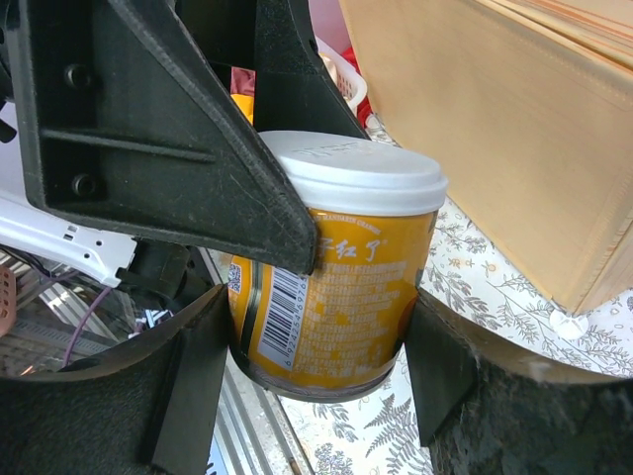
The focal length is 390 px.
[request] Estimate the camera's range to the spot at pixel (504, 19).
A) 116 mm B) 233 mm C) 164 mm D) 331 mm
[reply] B
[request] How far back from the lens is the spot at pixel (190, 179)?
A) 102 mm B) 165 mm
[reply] A
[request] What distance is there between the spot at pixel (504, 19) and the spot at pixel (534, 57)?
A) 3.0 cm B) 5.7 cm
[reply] A
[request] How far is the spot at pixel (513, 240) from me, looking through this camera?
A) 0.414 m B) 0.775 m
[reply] A
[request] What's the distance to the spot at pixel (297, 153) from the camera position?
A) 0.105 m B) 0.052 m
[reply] A
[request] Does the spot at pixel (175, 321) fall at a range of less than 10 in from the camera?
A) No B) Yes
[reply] B
